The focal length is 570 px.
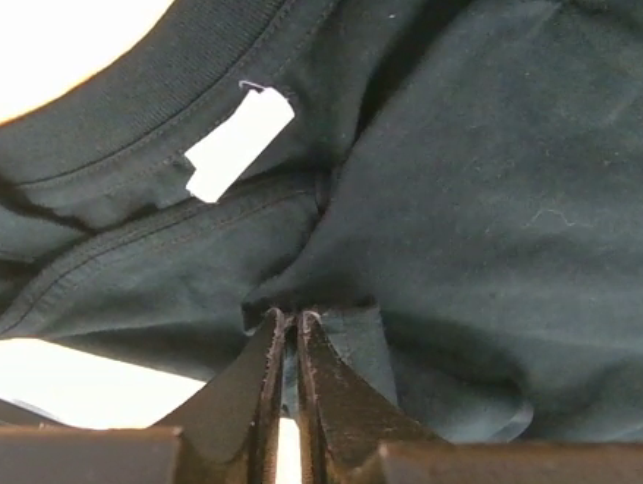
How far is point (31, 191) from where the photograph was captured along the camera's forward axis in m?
0.158

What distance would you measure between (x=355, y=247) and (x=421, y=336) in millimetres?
51

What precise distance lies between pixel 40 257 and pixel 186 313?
0.051m

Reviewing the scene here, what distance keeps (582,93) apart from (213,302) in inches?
4.94

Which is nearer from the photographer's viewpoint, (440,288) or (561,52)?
(561,52)

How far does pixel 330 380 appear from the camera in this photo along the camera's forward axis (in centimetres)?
10.1

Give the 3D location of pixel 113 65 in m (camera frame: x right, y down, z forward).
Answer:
(-0.049, -0.042, 0.133)

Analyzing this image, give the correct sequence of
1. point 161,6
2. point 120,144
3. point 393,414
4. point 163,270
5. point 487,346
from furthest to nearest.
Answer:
point 487,346 > point 163,270 > point 120,144 > point 161,6 > point 393,414

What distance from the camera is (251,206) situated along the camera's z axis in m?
0.161

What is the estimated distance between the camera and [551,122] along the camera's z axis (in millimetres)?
149

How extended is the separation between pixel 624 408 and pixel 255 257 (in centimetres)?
17.5

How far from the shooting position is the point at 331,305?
17.6 centimetres

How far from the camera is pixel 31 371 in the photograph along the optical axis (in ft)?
0.807

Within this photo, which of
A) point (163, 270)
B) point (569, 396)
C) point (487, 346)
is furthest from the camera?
point (569, 396)

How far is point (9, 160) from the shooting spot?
151 mm

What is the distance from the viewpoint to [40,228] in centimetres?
16.7

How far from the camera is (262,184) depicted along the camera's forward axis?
16.1 centimetres

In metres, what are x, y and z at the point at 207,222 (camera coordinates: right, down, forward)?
(-0.033, -0.006, 0.165)

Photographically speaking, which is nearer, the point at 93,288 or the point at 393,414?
the point at 393,414

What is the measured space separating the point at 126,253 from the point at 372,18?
0.099 metres

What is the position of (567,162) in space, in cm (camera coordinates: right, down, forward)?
(6.6, -2.2, 15.7)

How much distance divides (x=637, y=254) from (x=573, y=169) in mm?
44

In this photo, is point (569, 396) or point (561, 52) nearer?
point (561, 52)
